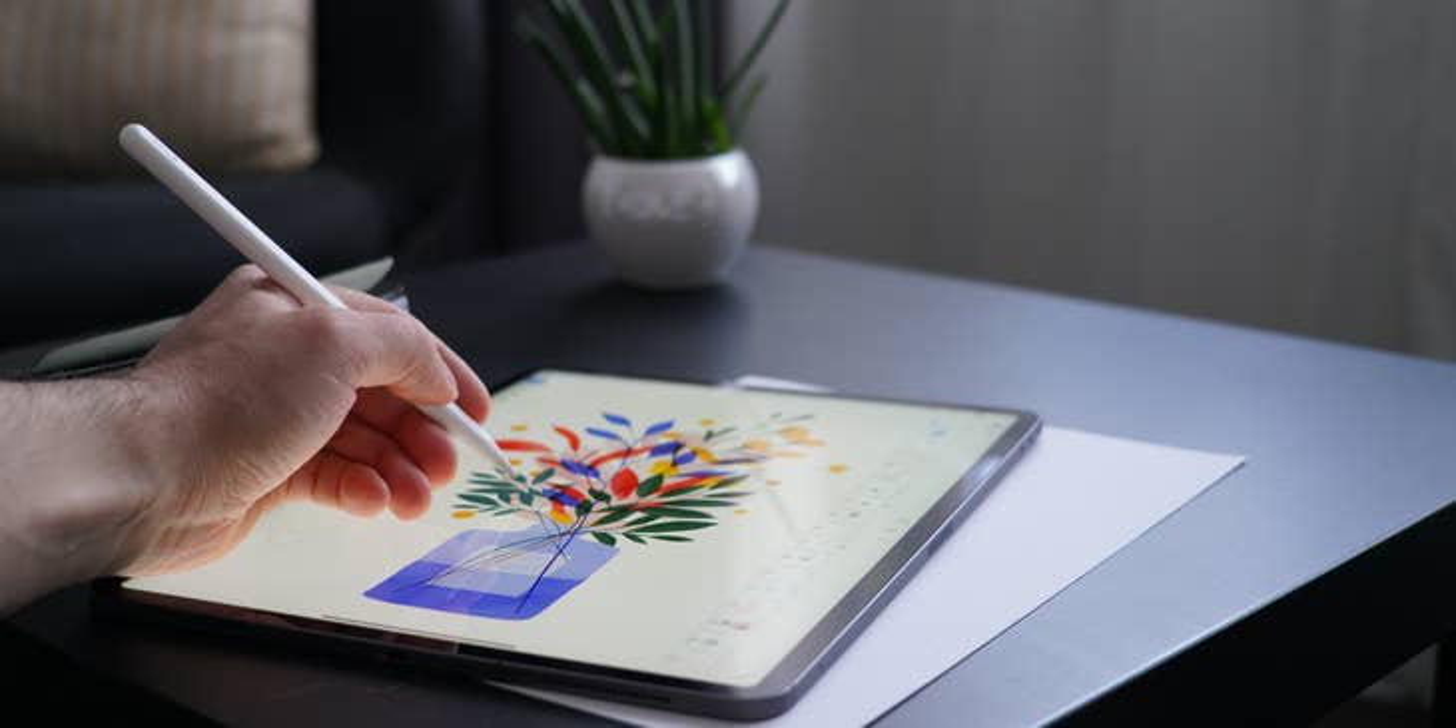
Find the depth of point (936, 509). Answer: 33.6 in
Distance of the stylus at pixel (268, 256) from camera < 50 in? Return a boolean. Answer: True
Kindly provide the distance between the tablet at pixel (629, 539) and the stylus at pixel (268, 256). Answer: 6.0 in
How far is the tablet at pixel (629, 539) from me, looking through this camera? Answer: 32.9 in
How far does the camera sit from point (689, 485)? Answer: 35.0 in
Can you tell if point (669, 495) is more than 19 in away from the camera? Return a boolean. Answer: True
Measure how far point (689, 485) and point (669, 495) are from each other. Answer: 0.6 in
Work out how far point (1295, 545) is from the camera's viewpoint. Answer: 33.2 in
